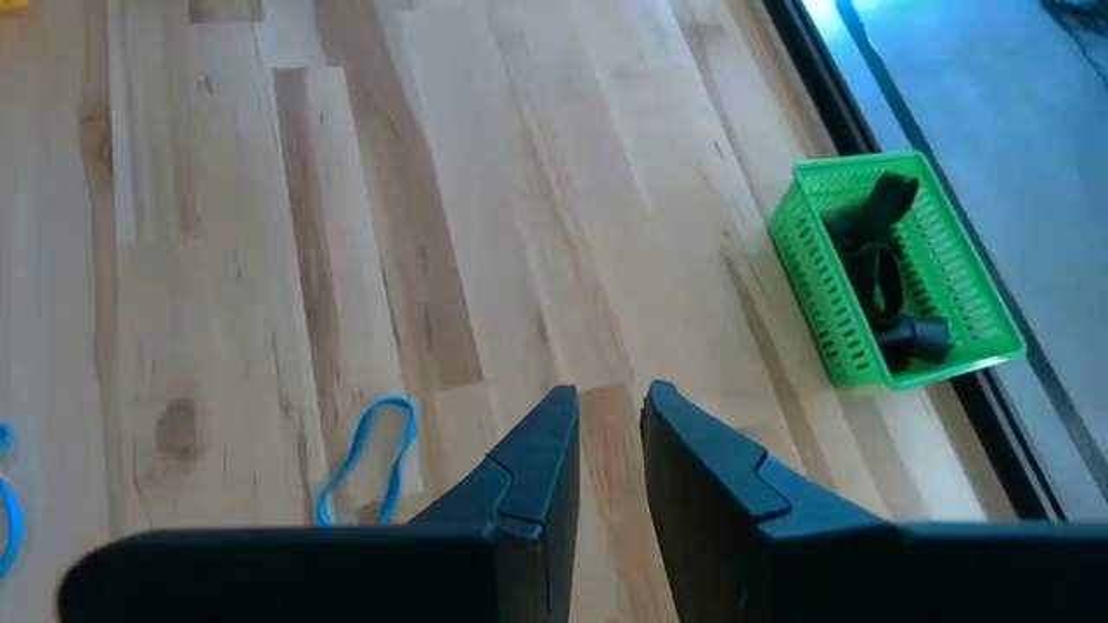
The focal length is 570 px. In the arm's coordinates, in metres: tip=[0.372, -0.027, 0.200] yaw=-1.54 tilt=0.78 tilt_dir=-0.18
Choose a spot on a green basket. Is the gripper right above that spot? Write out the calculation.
Green basket: at (953, 293)
Spot straight below the gripper: (505, 497)
Error right in the picture ≈ 0.294 m
Error up in the picture ≈ 0.134 m
Picture right, in the arm's axes = (cos(yaw), sin(yaw)) = (cos(-1.54), sin(-1.54)) = (0.031, -1.000)
Picture up, in the arm's axes = (-sin(yaw), cos(yaw)) = (1.000, 0.031)
Move = error right × picture right + error up × picture up = 0.294 × (0.031, -1.000) + 0.134 × (1.000, 0.031) = (0.143, -0.290) m
Target = tip + move = (0.372, -0.027) + (0.143, -0.290) = (0.515, -0.317) m
Distance to move = √(0.143² + (-0.290)²) = 0.323 m
Lined up (within 0.02 m)? 0.323 ≥ 0.02, so no
